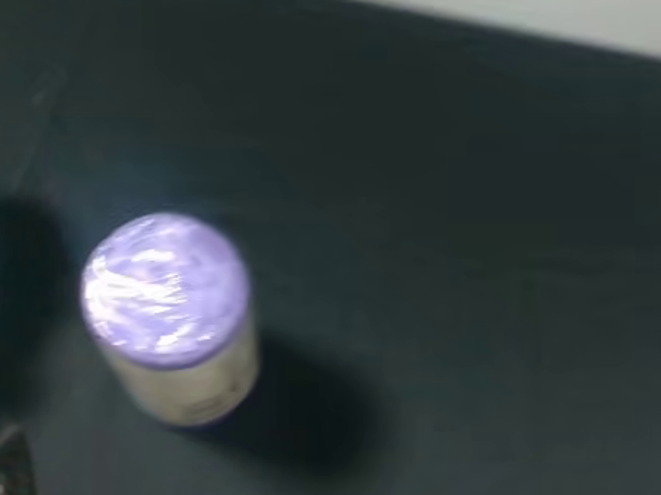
pixel x=219, y=47 z distance from camera: 55.6 centimetres
straight-line distance pixel x=354, y=377 to pixel x=198, y=254: 14.0 centimetres
camera-to-pixel x=354, y=377 distance: 46.6 centimetres
pixel x=198, y=254 distance to camera: 36.1 centimetres
camera range to pixel x=48, y=128: 52.0 centimetres
camera-to-pixel x=398, y=194 distance: 51.7 centimetres
